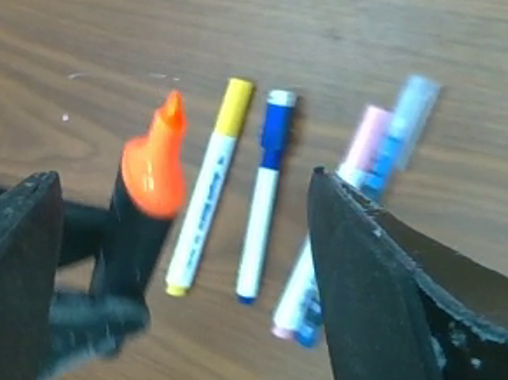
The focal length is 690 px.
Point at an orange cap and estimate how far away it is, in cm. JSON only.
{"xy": [149, 162], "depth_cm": 17.3}
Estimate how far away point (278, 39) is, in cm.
35.8
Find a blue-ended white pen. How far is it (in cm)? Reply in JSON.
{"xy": [281, 101], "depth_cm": 34.2}
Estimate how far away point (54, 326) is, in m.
0.185
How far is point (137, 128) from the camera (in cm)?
40.3
